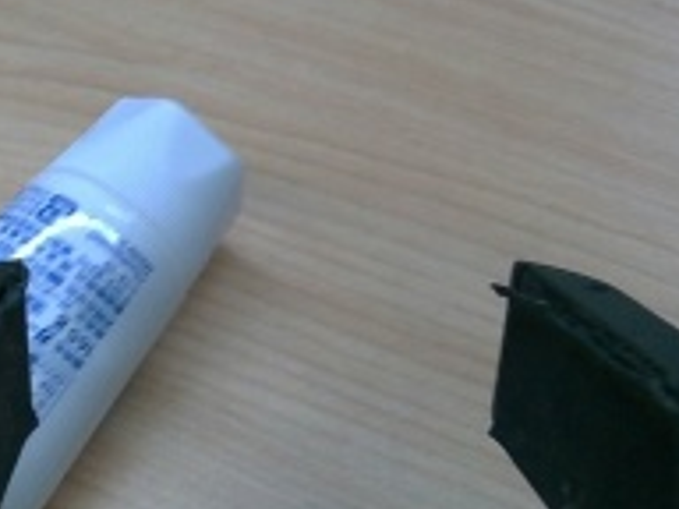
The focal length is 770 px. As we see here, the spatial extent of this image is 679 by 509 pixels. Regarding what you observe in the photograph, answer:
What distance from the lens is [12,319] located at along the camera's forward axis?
0.264ft

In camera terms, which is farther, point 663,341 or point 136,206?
point 136,206

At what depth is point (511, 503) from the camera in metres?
0.15

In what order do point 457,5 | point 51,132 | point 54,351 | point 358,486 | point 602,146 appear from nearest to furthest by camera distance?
1. point 54,351
2. point 358,486
3. point 51,132
4. point 602,146
5. point 457,5

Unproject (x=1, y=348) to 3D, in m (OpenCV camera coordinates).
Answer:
(-0.036, 0.010, 0.077)

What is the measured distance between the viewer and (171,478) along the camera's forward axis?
0.15 metres

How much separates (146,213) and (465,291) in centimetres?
7.8

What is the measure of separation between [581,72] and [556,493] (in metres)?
0.17

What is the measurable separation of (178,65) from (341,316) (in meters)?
0.09

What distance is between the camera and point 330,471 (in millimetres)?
153

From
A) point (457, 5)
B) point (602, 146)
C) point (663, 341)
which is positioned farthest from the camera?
point (457, 5)

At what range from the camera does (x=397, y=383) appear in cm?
16.6

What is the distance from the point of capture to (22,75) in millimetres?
206

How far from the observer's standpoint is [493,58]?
233 mm

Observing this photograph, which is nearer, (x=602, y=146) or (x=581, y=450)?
(x=581, y=450)

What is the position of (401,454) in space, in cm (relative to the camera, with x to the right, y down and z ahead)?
(1.2, 4.0, 15.7)

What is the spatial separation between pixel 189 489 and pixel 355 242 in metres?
0.07

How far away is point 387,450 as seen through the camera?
0.515 ft

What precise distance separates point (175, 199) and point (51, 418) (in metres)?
0.05

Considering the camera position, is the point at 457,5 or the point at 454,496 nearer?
the point at 454,496

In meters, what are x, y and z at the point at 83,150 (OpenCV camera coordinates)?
(-0.050, -0.021, 0.145)

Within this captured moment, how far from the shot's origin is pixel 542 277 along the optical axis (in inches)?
3.81

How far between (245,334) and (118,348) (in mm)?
38
